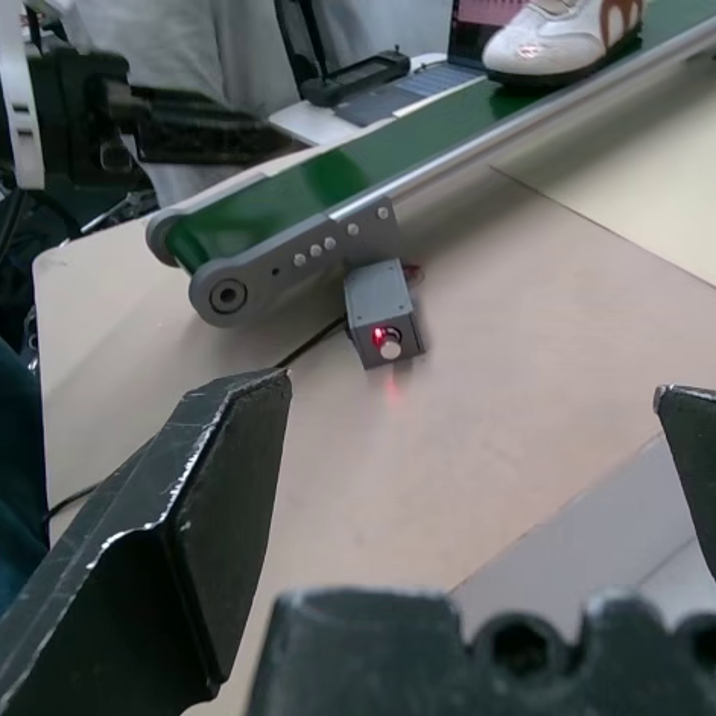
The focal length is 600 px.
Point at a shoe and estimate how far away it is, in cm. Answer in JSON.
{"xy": [557, 41], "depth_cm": 43.3}
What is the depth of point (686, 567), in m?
0.228
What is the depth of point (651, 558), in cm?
21.8
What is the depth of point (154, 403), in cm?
35.8
